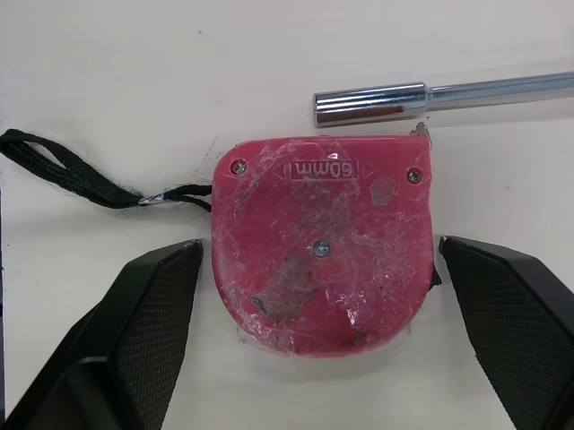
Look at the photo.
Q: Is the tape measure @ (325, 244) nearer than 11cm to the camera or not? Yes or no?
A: Yes
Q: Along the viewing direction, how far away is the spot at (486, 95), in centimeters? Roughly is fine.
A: It's about 11cm away.
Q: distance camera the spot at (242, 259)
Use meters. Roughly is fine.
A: The depth is 0.09m.
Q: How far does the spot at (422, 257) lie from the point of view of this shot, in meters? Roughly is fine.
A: It's about 0.09m away.
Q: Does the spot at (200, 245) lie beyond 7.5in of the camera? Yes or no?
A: No
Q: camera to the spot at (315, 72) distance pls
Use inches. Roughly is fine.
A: Maybe 4in.
